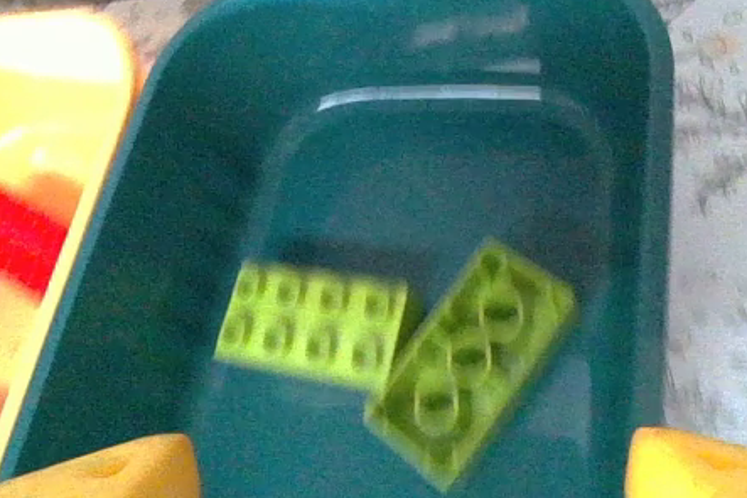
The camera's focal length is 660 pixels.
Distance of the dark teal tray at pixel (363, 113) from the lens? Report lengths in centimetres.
It's about 26.0 centimetres away.
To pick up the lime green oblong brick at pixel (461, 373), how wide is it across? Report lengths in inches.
Looks like 1.3 inches.
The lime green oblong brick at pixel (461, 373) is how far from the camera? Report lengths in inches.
7.5 inches, roughly.
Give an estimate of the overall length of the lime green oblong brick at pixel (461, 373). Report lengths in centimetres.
It's 6.7 centimetres long.
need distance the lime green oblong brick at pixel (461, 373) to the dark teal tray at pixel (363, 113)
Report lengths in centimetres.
11.5 centimetres or so.
